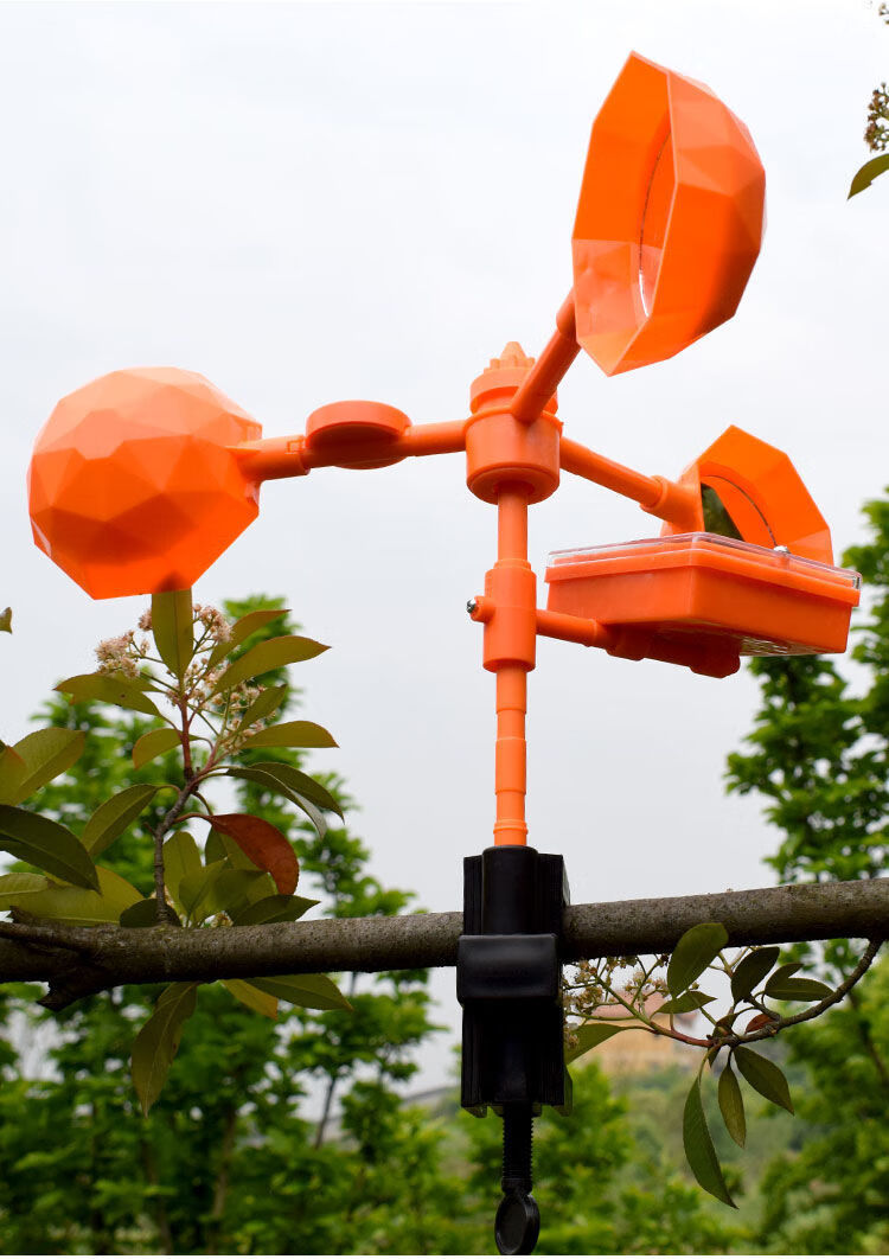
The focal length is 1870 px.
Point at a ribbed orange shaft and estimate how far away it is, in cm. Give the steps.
Pixel: (511, 686)
Edges: (509, 843), (513, 485)
Size in the image = √((513 − 509)² + (843 − 485)²) = 358 px
Physical size ≈ 13.2 cm
Distance = focal length × physical size / size in the image = 1870 × 13.2 / 358 = 68.9 cm
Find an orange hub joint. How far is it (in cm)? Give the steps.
Pixel: (509, 434)
Edges: (509, 343), (528, 502)
Size in the image = √((528 − 509)² + (502 − 343)²) = 160 px
Physical size ≈ 6.2 cm
Distance = focal length × physical size / size in the image = 1870 × 6.2 / 160 = 72.5 cm
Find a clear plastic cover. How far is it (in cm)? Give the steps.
Pixel: (707, 544)
Edges: (552, 551), (861, 576)
Size in the image = √((861 − 552)² + (576 − 551)²) = 310 px
Physical size ≈ 12.0 cm
Distance = focal length × physical size / size in the image = 1870 × 12.0 / 310 = 72.4 cm
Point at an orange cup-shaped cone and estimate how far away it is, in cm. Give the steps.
Pixel: (663, 219)
Edges: (643, 365), (683, 78)
Size in the image = √((683 − 643)² + (365 − 78)²) = 290 px
Physical size ≈ 9.8 cm
Distance = focal length × physical size / size in the image = 1870 × 9.8 / 290 = 63.2 cm
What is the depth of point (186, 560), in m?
0.76
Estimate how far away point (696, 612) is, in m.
0.70
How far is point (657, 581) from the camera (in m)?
0.71
